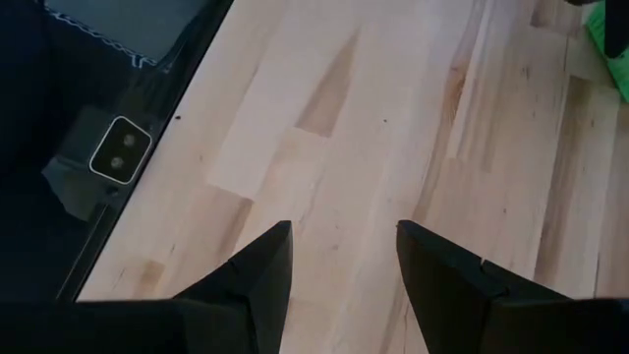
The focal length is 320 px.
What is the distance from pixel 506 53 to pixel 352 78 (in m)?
0.14

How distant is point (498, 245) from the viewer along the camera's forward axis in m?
0.24

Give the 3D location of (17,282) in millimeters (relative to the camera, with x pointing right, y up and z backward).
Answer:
(-227, -79, -236)

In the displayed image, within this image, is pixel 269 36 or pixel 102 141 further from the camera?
pixel 269 36

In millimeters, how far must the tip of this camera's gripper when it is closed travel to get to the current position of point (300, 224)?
143

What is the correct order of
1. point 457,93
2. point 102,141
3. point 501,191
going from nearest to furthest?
point 102,141 → point 501,191 → point 457,93

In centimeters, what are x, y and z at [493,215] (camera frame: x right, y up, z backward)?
(13.8, -3.1, -25.1)

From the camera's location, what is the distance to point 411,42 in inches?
11.47

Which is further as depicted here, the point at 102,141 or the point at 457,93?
the point at 457,93

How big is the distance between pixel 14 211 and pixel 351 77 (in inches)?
11.60

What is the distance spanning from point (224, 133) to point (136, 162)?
2.78 inches

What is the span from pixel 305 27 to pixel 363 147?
0.13m

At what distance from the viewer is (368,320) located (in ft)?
0.76

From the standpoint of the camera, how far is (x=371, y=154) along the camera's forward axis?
0.864ft

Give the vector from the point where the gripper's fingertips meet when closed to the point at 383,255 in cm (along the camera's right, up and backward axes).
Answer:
(3.8, -4.1, -13.4)

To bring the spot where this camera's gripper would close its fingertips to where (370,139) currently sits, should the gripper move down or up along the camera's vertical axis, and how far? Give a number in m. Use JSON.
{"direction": "up", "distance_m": 0.050}

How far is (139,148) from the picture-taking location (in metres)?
0.24

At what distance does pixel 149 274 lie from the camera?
238 millimetres

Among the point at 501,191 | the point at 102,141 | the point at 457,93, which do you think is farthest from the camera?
the point at 457,93

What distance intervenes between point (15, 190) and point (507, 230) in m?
0.39

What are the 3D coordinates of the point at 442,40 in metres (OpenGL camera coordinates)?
(0.113, 0.126, -0.292)

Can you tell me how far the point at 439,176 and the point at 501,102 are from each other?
0.09 m

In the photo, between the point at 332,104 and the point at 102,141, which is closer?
the point at 102,141

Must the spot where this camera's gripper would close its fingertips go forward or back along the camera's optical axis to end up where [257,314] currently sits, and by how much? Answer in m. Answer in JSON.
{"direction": "back", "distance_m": 0.046}

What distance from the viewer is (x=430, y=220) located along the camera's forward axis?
0.25 meters

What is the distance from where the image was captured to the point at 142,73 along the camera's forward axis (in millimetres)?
249

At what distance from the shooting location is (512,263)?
0.24m
